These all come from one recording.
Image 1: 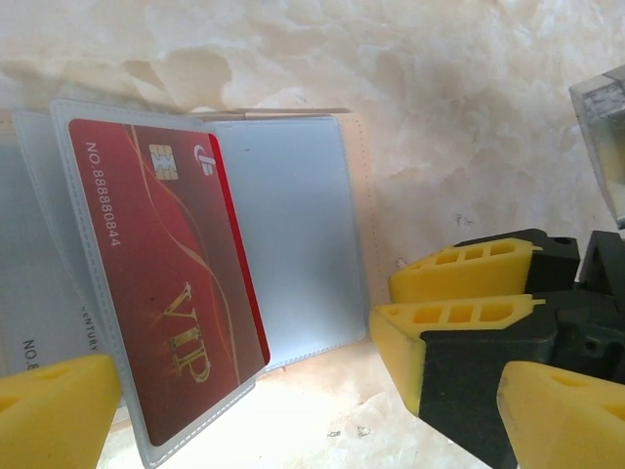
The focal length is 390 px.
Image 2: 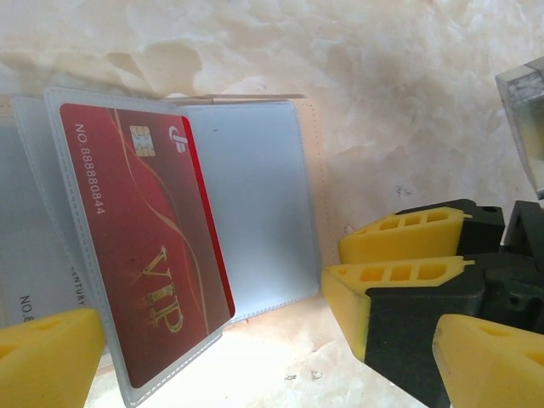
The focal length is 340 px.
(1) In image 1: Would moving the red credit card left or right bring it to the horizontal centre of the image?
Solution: right
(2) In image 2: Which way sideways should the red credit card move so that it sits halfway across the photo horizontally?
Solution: right
